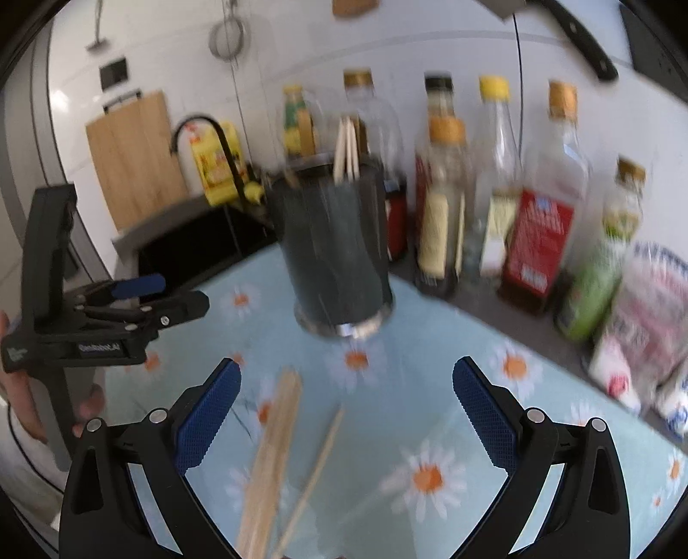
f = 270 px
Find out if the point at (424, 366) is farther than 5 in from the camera yes
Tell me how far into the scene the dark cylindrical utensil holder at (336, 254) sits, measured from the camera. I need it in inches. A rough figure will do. 8 in
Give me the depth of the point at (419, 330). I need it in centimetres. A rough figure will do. 27 cm
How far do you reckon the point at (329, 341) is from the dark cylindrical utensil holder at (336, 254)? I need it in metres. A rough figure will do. 0.10 m
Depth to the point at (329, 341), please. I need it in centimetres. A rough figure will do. 28 cm
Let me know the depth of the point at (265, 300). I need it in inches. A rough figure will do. 13 in
